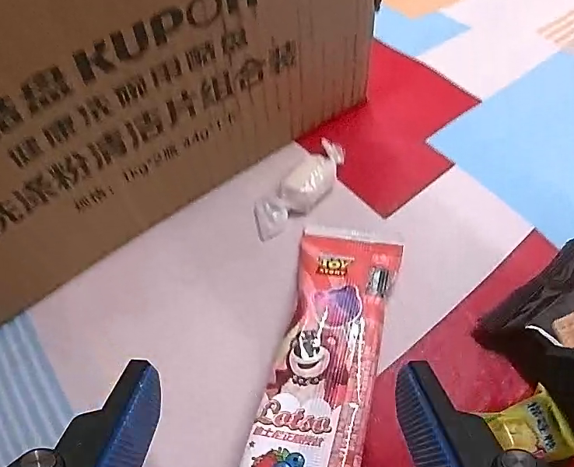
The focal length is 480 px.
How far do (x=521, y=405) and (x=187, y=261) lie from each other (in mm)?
138

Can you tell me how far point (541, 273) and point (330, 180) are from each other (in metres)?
0.10

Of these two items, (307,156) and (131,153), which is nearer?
(131,153)

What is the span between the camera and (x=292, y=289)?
18.2 cm

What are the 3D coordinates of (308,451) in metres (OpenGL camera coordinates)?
(0.007, -0.064, -0.131)

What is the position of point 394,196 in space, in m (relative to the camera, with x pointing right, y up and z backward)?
(0.047, 0.016, -0.203)

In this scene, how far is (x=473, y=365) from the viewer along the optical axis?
0.518 ft

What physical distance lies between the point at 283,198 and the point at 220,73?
0.194ft

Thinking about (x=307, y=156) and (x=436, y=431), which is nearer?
(x=436, y=431)

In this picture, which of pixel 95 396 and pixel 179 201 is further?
pixel 179 201

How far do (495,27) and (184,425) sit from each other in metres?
0.30

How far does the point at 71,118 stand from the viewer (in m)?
0.14

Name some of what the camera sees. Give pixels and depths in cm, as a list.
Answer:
- long pink Lotso snack pack (313, 408): 14.0 cm
- small yellow packet (533, 423): 12.9 cm
- little white wrapped candy (301, 187): 19.7 cm
- cardboard box (66, 61): 12.4 cm

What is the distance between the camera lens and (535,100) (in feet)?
0.77

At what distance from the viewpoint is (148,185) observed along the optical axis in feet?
0.60

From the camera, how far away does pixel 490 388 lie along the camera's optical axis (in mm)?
152

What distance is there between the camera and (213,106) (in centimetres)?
17.5

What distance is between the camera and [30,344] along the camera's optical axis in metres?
0.17
